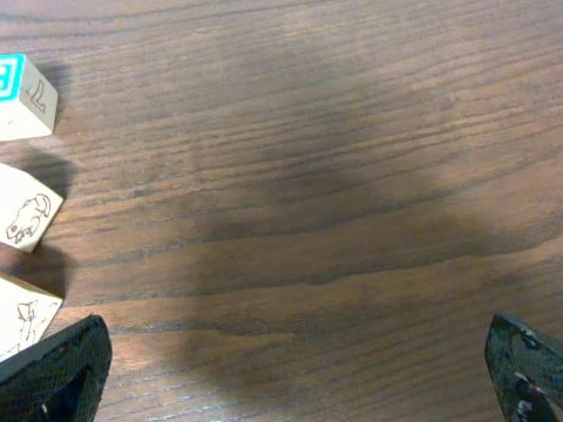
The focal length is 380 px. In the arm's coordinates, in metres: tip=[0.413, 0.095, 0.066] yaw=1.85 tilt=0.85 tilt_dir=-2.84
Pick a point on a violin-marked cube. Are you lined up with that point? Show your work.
Violin-marked cube: at (6, 95)
Spot straight below the gripper: (295, 362)
Offset right in the image ≈ -0.136 m
Offset up in the image ≈ 0.114 m
Image right, in the arm's axes = (cos(yaw), sin(yaw)) = (cos(1.85), sin(1.85)) = (-0.276, 0.961)
Image up, in the arm's axes = (-sin(yaw), cos(yaw)) = (-0.961, -0.276)
Move = offset right · image right + offset up · image up = -0.136 · (-0.276, 0.961) + 0.114 · (-0.961, -0.276) = (-0.072, -0.162) m
New position = tip + move = (0.413, 0.095) + (-0.072, -0.162) = (0.341, -0.067) m
Length of the move = √((-0.072)² + (-0.162)²) = 0.177 m
Lined up (within 0.02 m)? 0.177 ≥ 0.02, so no
